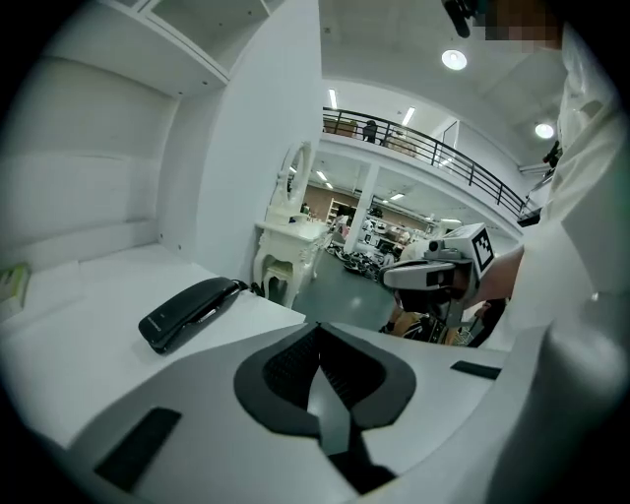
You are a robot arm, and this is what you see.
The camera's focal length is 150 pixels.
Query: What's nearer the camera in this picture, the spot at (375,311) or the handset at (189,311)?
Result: handset at (189,311)
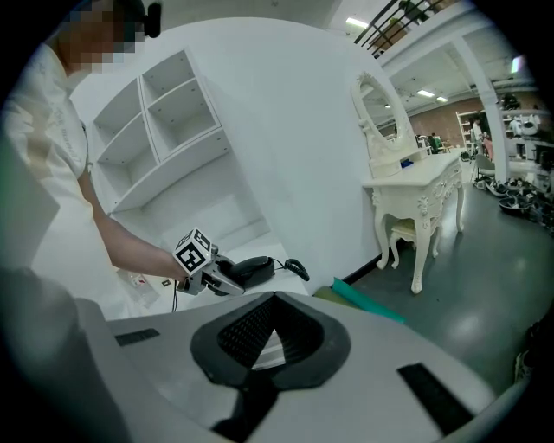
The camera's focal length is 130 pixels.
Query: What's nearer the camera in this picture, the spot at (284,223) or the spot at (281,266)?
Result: spot at (281,266)
